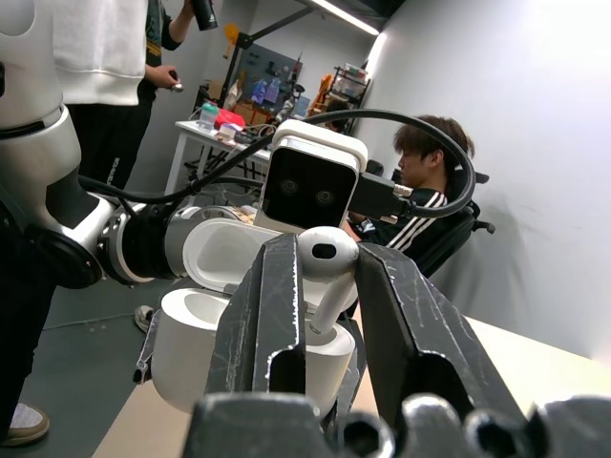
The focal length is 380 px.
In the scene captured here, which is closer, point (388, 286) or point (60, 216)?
point (388, 286)

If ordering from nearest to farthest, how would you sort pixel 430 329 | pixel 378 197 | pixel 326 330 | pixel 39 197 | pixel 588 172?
pixel 430 329, pixel 326 330, pixel 378 197, pixel 39 197, pixel 588 172

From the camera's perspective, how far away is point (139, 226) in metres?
0.290

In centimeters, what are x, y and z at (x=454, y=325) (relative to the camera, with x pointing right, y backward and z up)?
(2.6, -6.4, -1.7)

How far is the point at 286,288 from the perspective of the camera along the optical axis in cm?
7.0

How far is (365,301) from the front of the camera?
0.287 feet

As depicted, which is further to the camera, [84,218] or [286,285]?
[84,218]

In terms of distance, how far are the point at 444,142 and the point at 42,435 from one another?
47.78 inches

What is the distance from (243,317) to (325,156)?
0.110 m

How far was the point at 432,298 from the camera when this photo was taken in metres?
0.069

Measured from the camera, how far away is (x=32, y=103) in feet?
0.740

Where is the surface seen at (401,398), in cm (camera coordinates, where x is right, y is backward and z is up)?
(1.7, -6.3, -2.9)

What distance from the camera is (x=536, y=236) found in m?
1.028

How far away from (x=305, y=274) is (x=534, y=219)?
3.818ft

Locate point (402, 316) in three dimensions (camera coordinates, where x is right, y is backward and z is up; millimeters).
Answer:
(18, -65, -15)

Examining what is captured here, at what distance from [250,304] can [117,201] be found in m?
0.290

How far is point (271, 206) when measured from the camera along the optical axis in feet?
0.586

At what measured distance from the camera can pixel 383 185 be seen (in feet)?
0.588

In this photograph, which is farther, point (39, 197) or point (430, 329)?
point (39, 197)

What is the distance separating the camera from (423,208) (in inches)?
7.30

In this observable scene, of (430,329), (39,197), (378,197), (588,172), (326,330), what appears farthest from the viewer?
(588,172)
